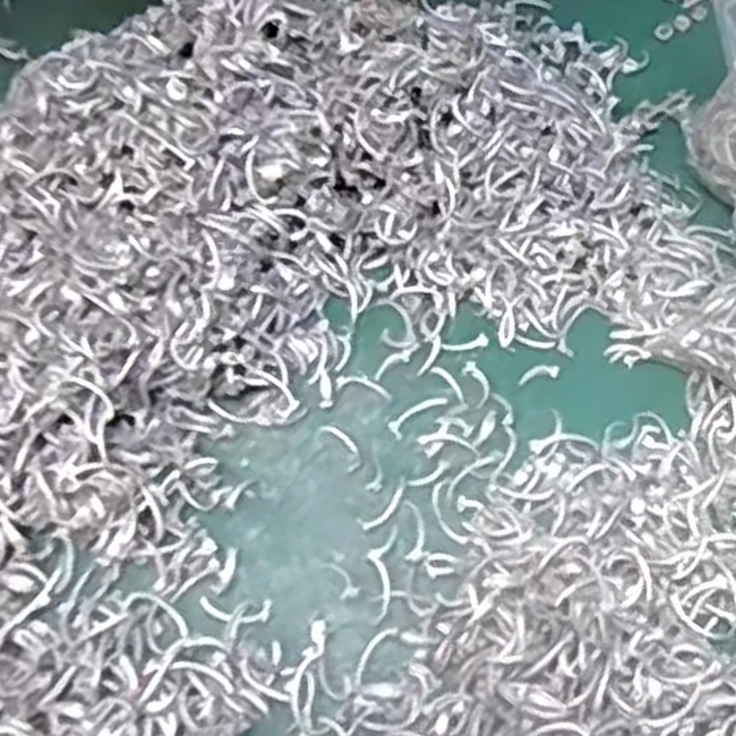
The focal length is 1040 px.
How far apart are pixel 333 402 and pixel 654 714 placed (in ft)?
0.659

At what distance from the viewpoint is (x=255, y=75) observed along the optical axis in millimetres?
547

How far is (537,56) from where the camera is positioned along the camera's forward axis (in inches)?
23.92

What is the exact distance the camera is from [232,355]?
1.675ft

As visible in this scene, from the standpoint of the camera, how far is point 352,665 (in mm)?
452

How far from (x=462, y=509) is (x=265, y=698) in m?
0.109

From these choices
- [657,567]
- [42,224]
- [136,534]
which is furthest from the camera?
[42,224]

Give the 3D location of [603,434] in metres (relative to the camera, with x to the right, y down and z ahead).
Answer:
(0.111, 0.031, 0.485)

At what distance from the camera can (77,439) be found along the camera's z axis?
50.0cm

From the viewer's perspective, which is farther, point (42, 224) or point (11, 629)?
point (42, 224)

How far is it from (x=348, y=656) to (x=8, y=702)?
0.133 m

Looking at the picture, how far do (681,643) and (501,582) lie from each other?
76 millimetres

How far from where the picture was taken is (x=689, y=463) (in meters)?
0.470

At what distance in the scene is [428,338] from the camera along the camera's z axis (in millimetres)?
527

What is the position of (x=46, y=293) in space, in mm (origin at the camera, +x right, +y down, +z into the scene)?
(-145, -37, 504)

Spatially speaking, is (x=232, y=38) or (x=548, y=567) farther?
(x=232, y=38)

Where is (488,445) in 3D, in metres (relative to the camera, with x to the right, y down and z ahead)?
(0.057, 0.035, 0.491)

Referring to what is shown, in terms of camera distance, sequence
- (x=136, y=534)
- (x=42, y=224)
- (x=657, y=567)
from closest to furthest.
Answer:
(x=657, y=567) < (x=136, y=534) < (x=42, y=224)

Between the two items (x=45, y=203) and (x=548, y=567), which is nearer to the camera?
(x=548, y=567)

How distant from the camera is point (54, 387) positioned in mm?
497

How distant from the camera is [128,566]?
0.484 metres

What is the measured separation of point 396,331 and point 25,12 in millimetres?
366

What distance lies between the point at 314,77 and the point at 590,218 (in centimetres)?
16.8
